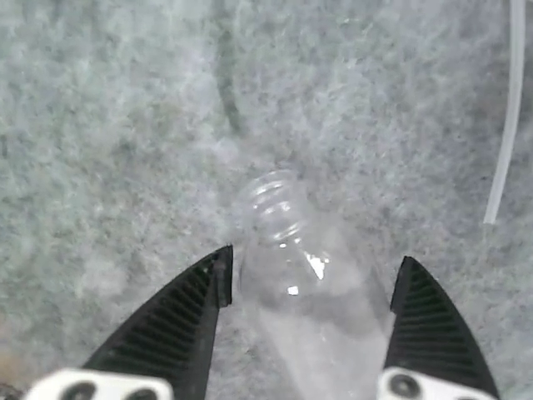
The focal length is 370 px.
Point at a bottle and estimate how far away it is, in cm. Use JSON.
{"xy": [317, 304], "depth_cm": 14.8}
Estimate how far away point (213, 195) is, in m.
0.13
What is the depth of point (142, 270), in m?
0.14
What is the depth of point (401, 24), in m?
0.11
